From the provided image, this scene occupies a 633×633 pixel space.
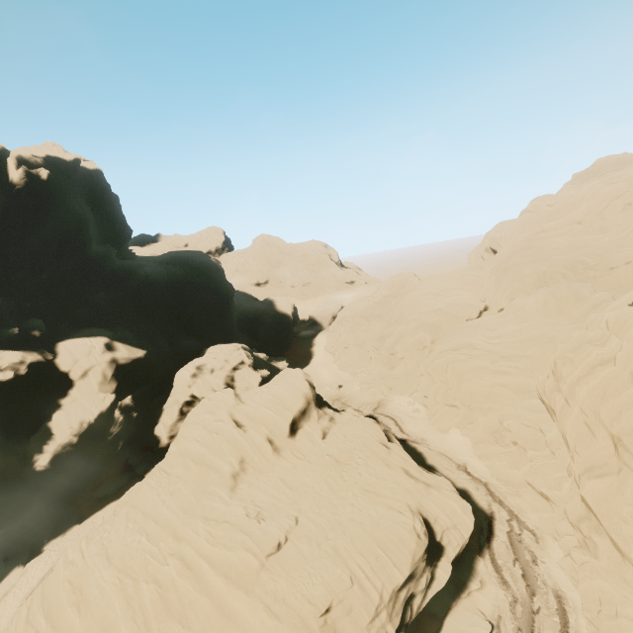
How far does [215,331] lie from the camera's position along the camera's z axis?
197 ft

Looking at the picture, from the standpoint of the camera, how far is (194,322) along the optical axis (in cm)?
5816

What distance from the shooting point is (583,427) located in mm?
14445

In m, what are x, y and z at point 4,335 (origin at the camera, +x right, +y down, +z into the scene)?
(-35.89, 2.22, 36.41)

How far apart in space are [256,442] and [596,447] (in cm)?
2095

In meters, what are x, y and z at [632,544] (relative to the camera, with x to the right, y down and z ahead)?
(12.18, 8.78, 12.20)

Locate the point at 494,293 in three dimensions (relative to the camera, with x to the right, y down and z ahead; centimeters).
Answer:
(2442, -320, 4353)

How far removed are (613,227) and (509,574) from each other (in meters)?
39.7

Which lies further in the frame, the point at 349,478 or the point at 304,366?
the point at 304,366

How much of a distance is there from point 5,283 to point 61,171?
17559 mm

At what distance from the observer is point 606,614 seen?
496 inches

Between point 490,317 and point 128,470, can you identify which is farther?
point 128,470

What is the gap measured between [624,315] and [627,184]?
35.2 meters

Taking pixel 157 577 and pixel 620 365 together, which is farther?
pixel 157 577

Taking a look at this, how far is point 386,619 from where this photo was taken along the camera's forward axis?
54.6 feet

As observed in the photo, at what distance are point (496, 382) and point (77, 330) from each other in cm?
5244

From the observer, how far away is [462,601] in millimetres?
21016

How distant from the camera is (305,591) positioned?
16.2m

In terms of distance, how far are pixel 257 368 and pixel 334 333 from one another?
1863cm

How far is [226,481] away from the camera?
22219 millimetres

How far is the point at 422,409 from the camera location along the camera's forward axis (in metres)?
41.8

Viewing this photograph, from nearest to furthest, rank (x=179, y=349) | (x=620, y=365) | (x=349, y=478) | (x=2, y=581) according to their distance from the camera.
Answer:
(x=620, y=365) < (x=349, y=478) < (x=2, y=581) < (x=179, y=349)

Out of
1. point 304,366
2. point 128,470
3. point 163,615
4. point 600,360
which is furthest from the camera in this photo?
point 304,366
